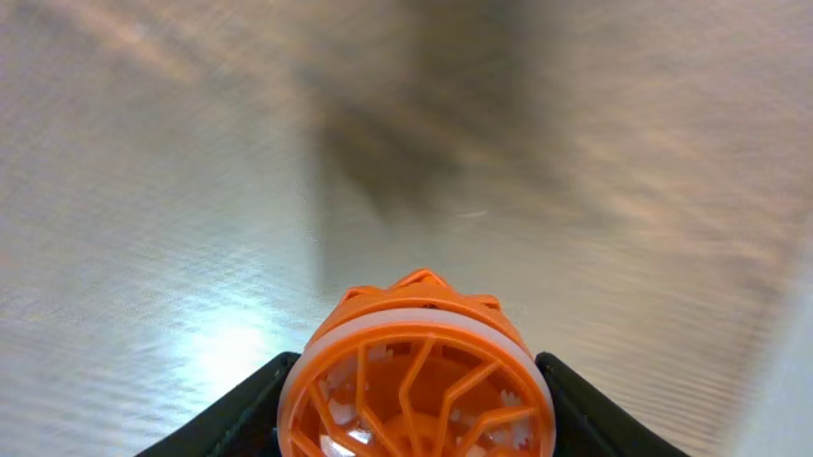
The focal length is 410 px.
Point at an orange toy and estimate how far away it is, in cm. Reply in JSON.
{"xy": [416, 382], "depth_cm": 7.1}
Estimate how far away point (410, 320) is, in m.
0.070
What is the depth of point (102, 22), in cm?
13.9
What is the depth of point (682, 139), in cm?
18.0
